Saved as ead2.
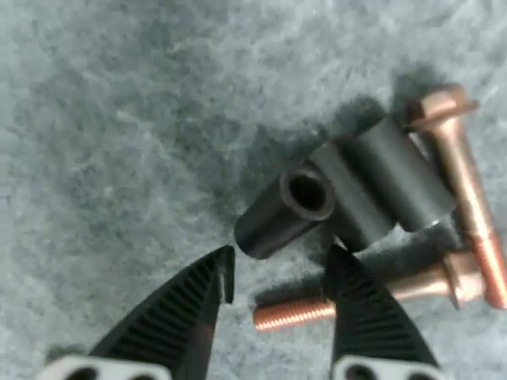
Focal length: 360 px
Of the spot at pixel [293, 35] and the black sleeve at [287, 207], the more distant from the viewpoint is the spot at pixel [293, 35].
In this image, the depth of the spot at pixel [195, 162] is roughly 0.126m.
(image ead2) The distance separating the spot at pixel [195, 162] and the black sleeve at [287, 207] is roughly 0.046m.
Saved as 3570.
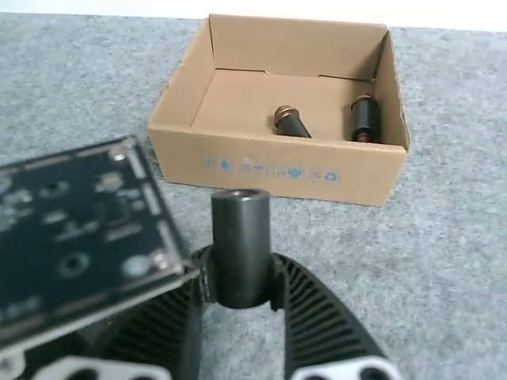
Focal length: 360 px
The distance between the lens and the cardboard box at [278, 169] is 0.221m.
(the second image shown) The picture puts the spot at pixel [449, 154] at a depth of 0.266m.
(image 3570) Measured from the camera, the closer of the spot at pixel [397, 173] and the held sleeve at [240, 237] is the held sleeve at [240, 237].
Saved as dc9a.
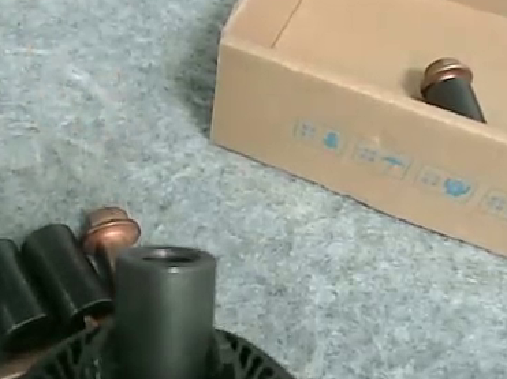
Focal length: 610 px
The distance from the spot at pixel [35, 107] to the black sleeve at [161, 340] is 0.162m.
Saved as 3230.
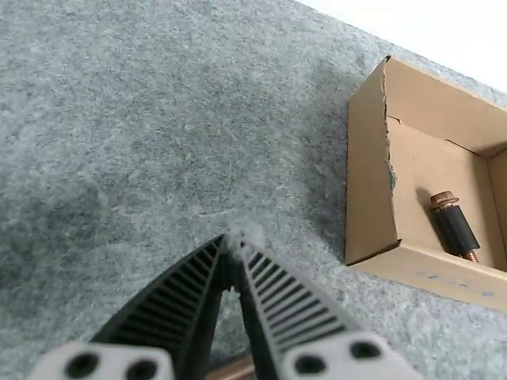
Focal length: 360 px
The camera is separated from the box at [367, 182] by 0.231m.
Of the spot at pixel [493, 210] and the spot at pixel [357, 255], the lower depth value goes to the spot at pixel [357, 255].
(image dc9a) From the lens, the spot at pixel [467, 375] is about 0.198m away.
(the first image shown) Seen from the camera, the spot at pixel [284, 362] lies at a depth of 0.133m.
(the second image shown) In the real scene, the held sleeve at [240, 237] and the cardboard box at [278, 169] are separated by 0.111m, point to point.
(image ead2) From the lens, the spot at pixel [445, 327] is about 0.123m away.
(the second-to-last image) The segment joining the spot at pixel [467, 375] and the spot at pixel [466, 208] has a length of 0.056m.
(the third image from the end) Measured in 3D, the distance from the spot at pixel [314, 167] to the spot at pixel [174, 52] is 0.234m.
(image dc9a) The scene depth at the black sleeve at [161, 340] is 0.112m.
